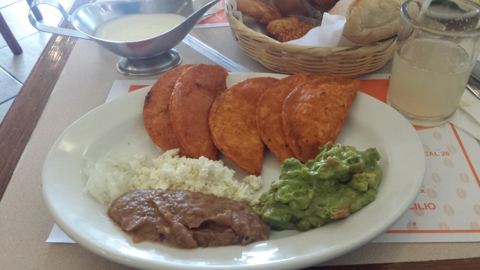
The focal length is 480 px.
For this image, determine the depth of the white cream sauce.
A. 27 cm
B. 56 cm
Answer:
B
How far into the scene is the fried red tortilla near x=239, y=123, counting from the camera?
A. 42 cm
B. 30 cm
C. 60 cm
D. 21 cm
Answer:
A
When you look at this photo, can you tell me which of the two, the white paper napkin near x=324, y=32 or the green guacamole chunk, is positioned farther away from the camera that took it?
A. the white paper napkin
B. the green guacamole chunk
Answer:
A
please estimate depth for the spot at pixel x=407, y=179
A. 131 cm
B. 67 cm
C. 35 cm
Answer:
C
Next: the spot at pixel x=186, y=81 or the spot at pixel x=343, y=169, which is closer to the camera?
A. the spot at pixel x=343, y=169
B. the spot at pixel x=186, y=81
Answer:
A
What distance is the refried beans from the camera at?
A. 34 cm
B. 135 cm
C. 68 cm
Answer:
A
